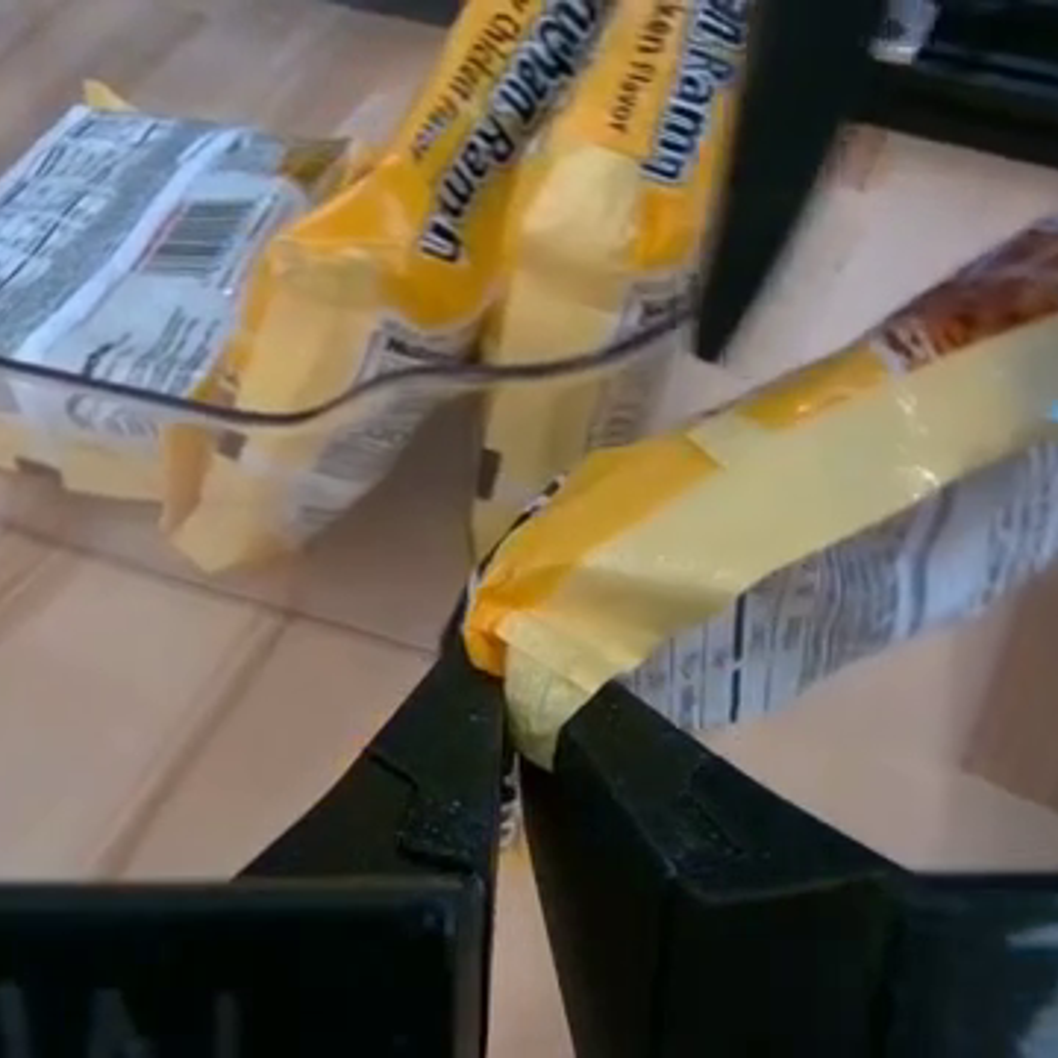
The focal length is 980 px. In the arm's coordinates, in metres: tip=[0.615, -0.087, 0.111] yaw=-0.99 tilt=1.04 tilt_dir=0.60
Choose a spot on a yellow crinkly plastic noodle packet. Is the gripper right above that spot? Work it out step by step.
Yellow crinkly plastic noodle packet: pixel (1000, 377)
Where the gripper would land: (525, 690)
Gap right in the picture: about 0.047 m
Gap up in the picture: about 0.017 m
Picture right, in the arm's axes = (cos(yaw), sin(yaw)) = (cos(-0.99), sin(-0.99)) = (0.549, -0.836)
Picture up, in the arm's axes = (-sin(yaw), cos(yaw)) = (0.836, 0.549)
Move = gap right * picture right + gap up * picture up = 0.047 * (0.549, -0.836) + 0.017 * (0.836, 0.549) = (0.040, -0.030) m
New position = tip + move = (0.615, -0.087) + (0.040, -0.030) = (0.655, -0.117) m
Length of the move = sqrt(0.040^2 + (-0.030)^2) = 0.050 m
Lined up (within 0.02 m)? 0.050 >= 0.02, so no
